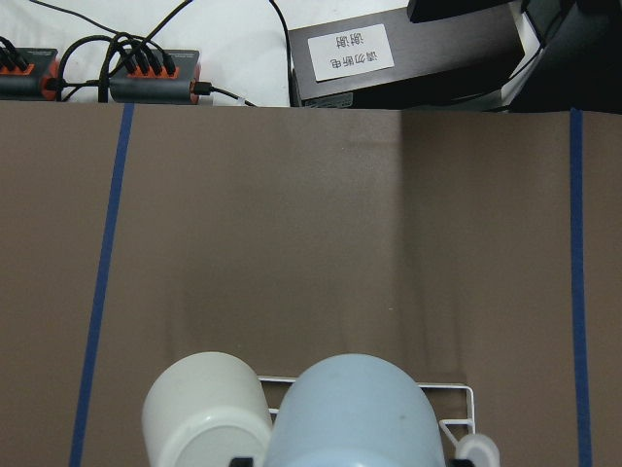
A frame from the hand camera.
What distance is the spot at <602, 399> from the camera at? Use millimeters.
349 millimetres
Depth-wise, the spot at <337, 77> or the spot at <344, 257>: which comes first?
The spot at <344, 257>
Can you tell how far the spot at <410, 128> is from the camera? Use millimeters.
400 millimetres
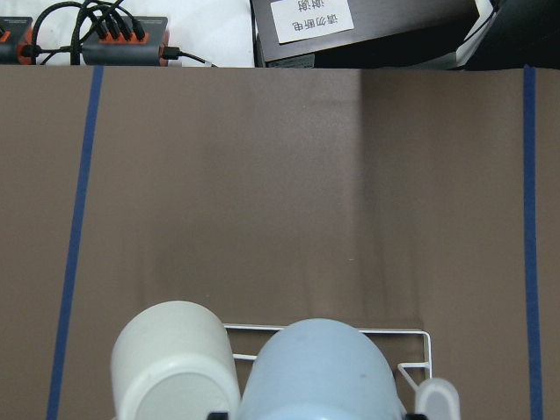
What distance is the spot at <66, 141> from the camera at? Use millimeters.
384 millimetres
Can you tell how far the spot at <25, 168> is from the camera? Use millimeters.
382 millimetres
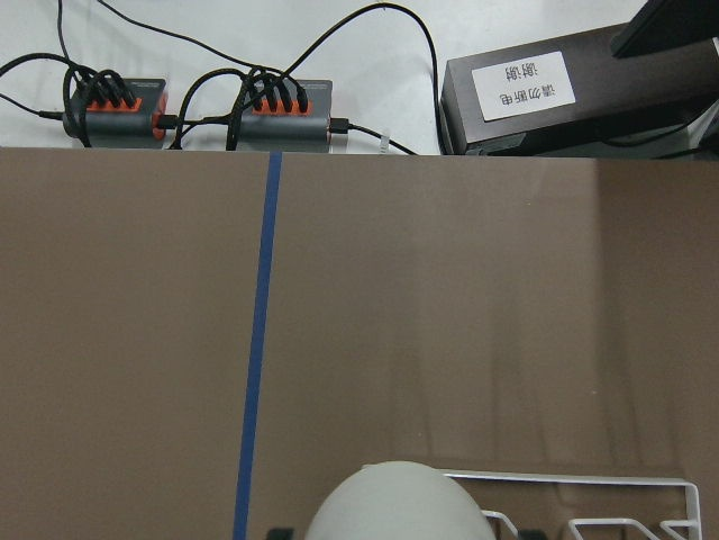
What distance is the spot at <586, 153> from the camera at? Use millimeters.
493 millimetres
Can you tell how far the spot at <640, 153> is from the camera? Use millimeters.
497 millimetres
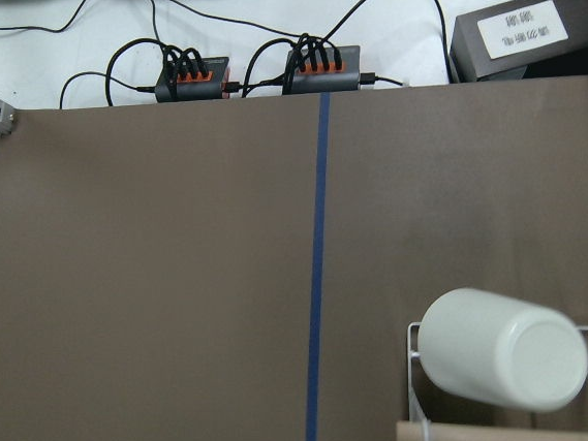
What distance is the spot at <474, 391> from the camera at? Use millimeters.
284 millimetres
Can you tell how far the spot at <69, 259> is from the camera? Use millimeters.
516 millimetres
